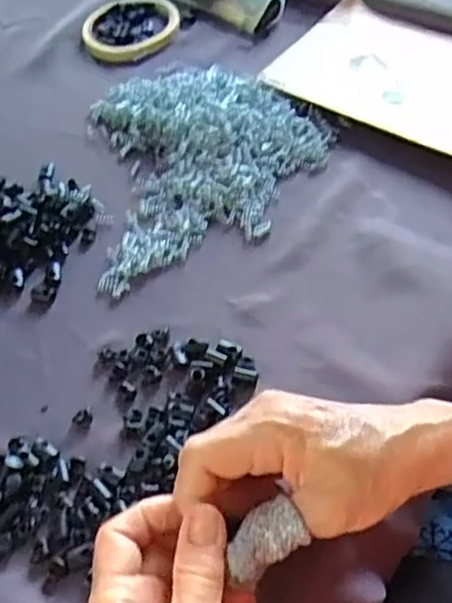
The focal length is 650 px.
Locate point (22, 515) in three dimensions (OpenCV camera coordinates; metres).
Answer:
(-0.106, 0.111, 0.329)

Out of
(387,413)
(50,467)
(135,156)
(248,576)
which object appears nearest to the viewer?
(248,576)

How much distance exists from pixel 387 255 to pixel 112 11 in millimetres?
410

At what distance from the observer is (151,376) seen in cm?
38.1

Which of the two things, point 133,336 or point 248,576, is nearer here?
point 248,576

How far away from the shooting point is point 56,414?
374 millimetres

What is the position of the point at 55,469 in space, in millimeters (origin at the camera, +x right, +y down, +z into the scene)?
(-92, 91, 344)

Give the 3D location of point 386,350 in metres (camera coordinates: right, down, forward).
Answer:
(0.099, 0.030, 0.398)

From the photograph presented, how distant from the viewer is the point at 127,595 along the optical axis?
0.252 meters

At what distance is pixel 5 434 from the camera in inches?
14.49

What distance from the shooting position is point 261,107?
0.524 metres

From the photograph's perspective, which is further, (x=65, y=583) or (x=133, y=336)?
(x=133, y=336)

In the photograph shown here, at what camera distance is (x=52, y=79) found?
0.603 meters

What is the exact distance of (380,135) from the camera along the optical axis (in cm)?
50.9

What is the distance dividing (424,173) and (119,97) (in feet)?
0.844

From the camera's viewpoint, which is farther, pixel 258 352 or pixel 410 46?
pixel 410 46

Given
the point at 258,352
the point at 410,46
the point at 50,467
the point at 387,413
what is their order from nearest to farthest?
the point at 387,413 < the point at 50,467 < the point at 258,352 < the point at 410,46

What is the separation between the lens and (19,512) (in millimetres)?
330

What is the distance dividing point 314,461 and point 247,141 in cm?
29.7

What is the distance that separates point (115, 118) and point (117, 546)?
1.239 ft

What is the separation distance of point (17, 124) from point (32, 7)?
203mm

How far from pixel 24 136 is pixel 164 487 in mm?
356

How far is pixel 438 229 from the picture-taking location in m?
0.456
